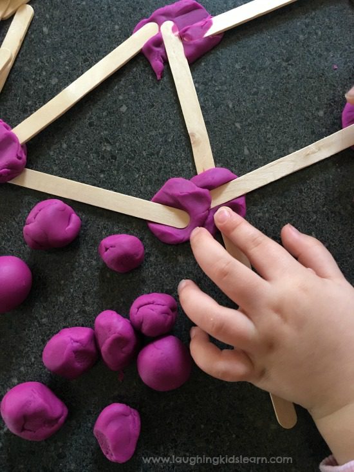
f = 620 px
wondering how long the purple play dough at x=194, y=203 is around 6 centimetres
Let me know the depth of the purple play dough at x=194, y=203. around 36 centimetres
